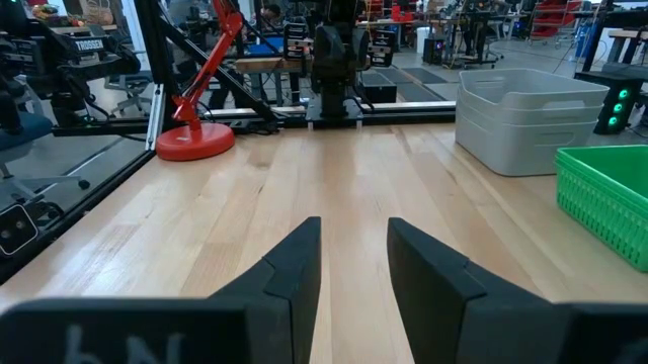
nearest to tool tip (the green basket at x=613, y=191 vs the light grey basket at x=528, y=109) - the green basket
